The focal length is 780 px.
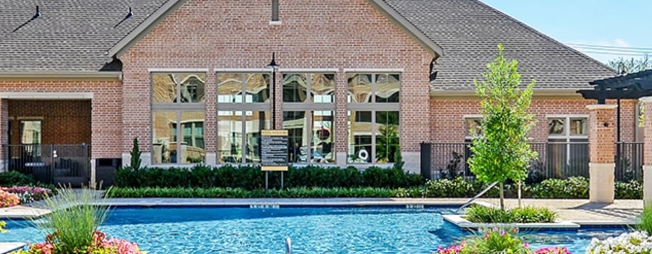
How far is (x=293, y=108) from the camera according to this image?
24.3 meters

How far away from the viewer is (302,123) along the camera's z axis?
24.4 metres

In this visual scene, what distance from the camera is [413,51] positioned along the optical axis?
2444 cm

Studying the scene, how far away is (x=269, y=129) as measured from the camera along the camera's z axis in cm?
2412

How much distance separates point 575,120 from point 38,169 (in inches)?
683

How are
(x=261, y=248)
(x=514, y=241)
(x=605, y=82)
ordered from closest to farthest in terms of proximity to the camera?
(x=514, y=241), (x=261, y=248), (x=605, y=82)

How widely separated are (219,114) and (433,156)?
684 centimetres

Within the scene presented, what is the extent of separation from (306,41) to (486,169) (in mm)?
9323

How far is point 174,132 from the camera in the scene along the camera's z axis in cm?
2414

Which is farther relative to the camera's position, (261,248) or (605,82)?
(605,82)

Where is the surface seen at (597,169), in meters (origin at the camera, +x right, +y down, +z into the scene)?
(6.98, 1.12, 20.82)

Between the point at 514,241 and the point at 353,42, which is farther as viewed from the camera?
the point at 353,42

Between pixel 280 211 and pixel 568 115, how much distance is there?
1146 centimetres

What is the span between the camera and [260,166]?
23.4 meters

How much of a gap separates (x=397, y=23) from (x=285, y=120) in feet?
14.9

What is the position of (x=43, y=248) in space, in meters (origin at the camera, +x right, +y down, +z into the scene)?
(-2.49, 1.07, 6.69)

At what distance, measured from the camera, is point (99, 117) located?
24359 mm

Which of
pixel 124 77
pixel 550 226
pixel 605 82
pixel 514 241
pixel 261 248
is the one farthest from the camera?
pixel 124 77

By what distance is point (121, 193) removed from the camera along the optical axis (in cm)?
2171

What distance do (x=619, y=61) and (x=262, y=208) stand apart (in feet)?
181

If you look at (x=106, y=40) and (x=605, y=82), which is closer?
(x=605, y=82)

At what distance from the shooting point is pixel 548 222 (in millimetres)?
15749

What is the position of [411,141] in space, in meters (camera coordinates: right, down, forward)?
(2.62, 0.46, 24.57)
